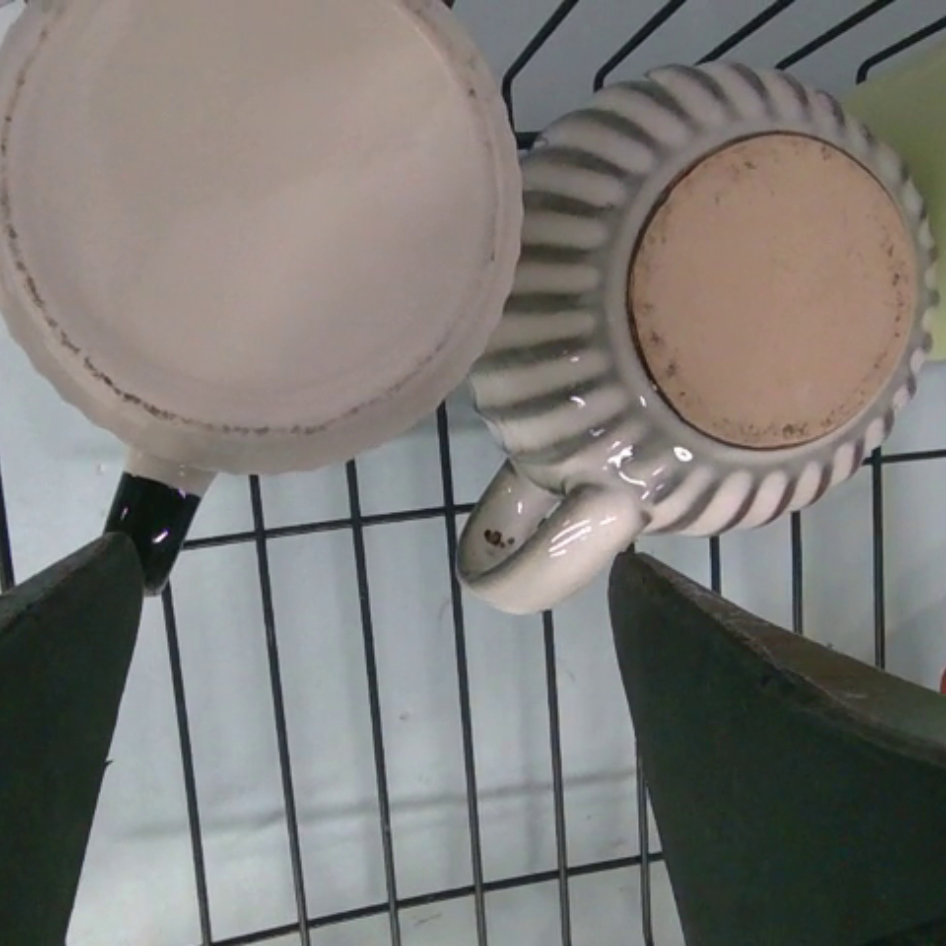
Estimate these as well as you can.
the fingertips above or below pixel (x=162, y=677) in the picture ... above
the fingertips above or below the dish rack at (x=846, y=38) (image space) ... below
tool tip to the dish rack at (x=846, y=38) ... 0.237 m
